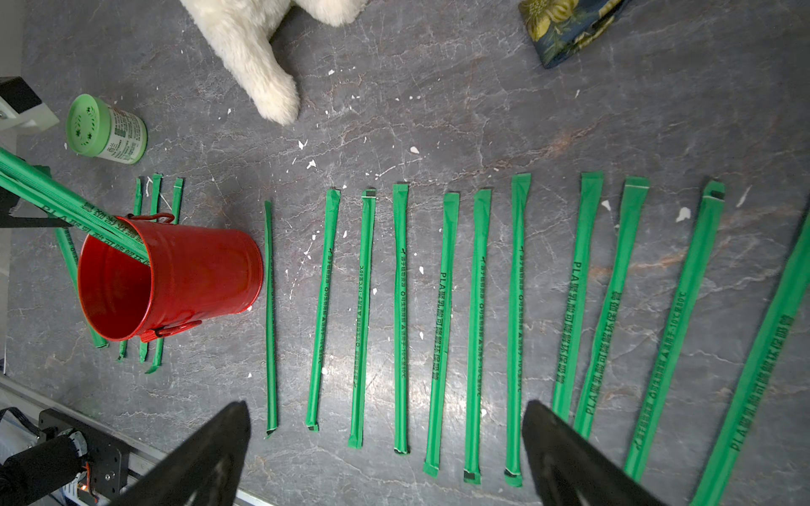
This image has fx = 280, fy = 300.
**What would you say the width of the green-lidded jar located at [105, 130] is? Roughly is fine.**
61 mm

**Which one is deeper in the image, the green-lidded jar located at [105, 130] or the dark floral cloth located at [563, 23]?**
the green-lidded jar

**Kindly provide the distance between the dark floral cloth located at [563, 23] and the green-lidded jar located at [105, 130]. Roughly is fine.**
484 mm

